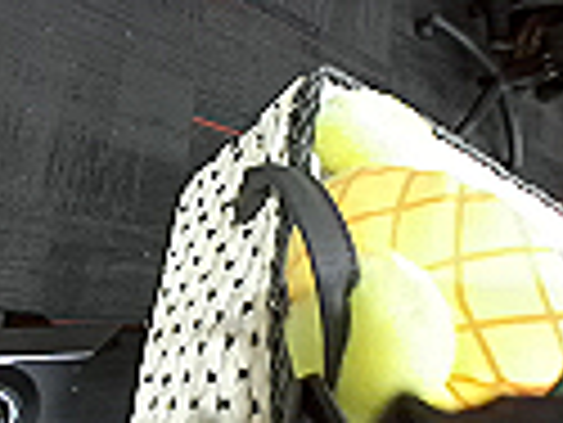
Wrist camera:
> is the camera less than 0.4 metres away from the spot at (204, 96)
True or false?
false
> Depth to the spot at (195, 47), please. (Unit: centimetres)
91.0 centimetres
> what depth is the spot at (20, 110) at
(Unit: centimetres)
68.6 centimetres
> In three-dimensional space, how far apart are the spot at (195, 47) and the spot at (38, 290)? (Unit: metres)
0.602 metres
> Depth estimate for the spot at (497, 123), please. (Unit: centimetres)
173.9 centimetres
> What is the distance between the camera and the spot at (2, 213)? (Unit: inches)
25.7 inches
